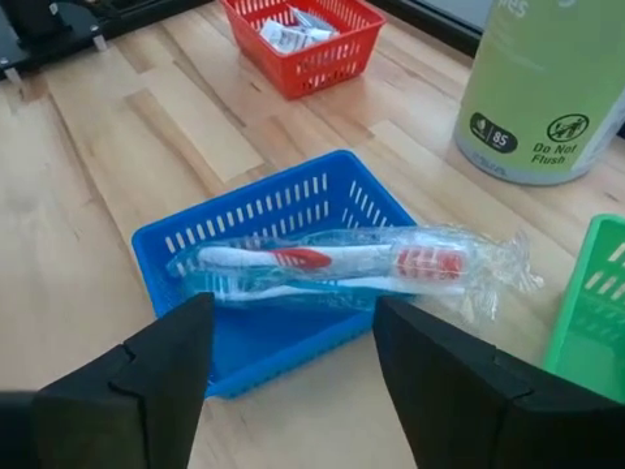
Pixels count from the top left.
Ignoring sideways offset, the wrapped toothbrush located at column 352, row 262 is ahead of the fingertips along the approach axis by 9.9 centimetres.
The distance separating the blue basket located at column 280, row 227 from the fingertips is 19.5 centimetres.
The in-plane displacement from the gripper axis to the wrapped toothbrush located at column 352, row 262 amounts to 3.4 centimetres right and 3.1 centimetres down.
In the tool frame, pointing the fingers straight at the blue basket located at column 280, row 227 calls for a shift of 0.1 centimetres right and 4.4 centimetres down.
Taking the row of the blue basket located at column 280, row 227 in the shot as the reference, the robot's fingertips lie below it.
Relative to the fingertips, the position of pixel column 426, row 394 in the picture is lower.
